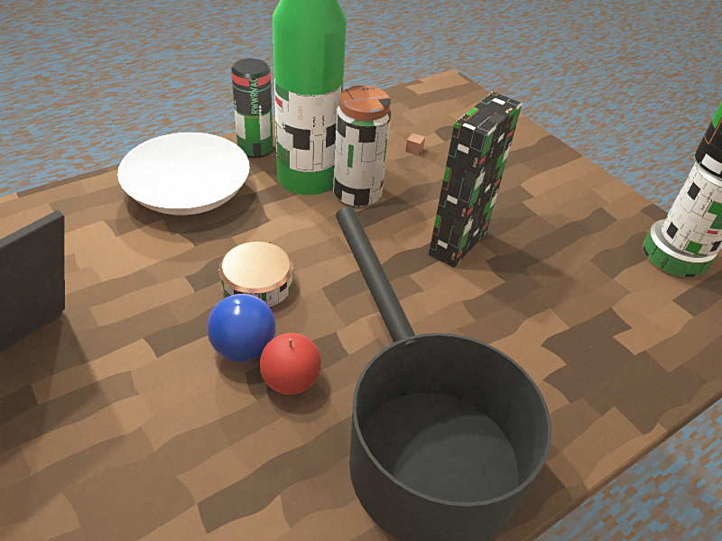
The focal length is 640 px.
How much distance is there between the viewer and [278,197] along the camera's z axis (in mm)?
882

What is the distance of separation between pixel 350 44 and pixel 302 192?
2.021 m

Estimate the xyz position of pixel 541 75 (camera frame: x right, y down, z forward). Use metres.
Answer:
(0.746, -0.810, 2.638)

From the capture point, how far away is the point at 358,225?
2.192 feet

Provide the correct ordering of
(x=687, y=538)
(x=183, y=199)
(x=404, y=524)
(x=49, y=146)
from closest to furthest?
(x=404, y=524), (x=183, y=199), (x=687, y=538), (x=49, y=146)

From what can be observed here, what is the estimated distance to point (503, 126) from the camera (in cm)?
70.2

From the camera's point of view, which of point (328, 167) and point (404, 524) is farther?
point (328, 167)

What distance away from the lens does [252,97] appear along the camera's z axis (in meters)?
0.871

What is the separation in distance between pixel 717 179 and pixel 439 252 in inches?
12.92

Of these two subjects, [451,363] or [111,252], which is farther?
[111,252]

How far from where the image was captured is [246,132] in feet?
2.990

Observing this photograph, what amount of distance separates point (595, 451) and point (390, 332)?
239 millimetres

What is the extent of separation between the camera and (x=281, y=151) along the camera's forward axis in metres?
0.860

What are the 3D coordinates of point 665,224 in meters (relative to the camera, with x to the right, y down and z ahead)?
(0.390, -0.060, 0.816)

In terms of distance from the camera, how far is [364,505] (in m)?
0.570

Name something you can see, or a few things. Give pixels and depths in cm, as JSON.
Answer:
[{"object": "bowl", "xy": [183, 172], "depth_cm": 90.0}, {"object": "can", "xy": [257, 272], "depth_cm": 72.8}, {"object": "pot", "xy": [439, 425], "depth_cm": 63.8}, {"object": "box", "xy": [473, 176], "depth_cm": 70.7}]

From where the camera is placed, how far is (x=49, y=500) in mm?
561

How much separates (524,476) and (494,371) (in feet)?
0.323
